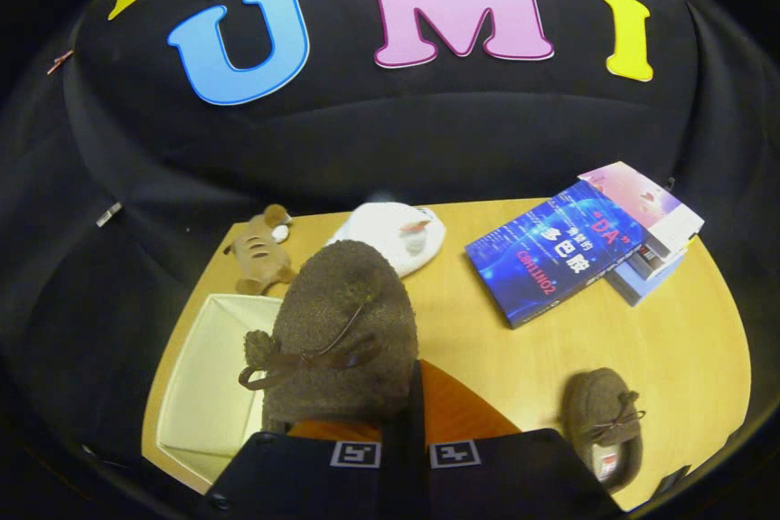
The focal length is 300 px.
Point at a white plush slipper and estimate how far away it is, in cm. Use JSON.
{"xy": [401, 235], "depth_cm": 43.3}
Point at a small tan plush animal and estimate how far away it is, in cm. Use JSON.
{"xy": [261, 250], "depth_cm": 53.7}
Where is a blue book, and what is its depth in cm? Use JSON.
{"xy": [554, 255], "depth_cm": 40.2}
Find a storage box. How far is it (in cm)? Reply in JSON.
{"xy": [207, 395], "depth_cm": 27.1}
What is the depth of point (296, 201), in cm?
72.9
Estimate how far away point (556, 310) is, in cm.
40.2
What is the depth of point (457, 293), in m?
0.46
